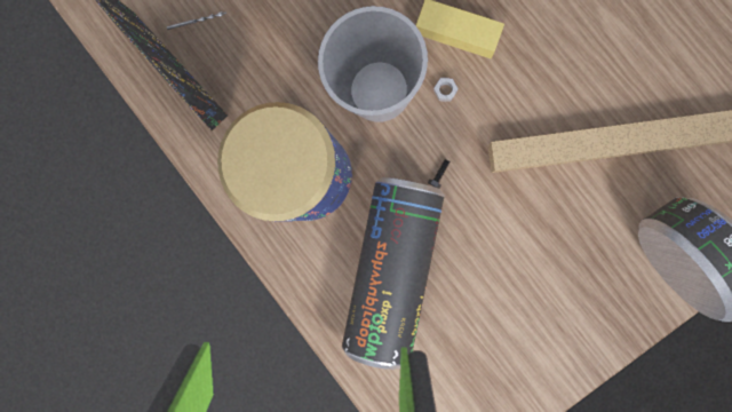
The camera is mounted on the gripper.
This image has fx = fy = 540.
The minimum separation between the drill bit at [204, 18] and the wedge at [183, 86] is 0.01 m.
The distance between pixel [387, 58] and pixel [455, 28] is 0.06 m.
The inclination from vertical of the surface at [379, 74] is 90°.
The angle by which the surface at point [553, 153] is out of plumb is 90°.
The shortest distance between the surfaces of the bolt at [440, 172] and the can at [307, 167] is 0.06 m.
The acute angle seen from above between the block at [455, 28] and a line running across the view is 20°.
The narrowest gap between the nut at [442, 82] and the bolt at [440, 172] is 0.05 m.
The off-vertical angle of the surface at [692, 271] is 0°.
